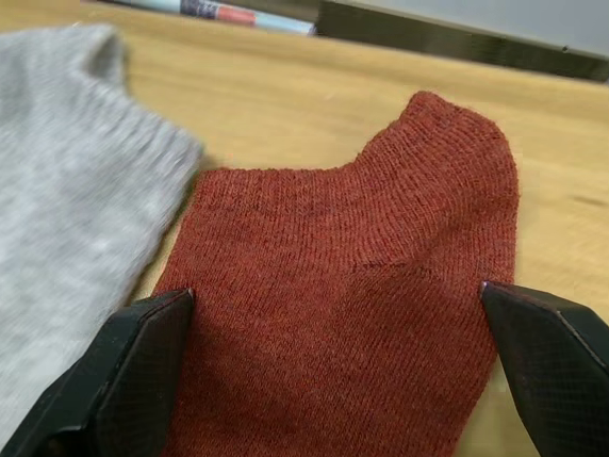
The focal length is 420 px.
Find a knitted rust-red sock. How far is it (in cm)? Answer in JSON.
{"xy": [340, 356], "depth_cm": 9.6}
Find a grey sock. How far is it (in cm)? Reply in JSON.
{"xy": [75, 175], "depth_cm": 11.3}
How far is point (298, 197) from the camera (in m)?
0.114
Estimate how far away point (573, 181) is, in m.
0.116
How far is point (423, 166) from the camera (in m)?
0.107
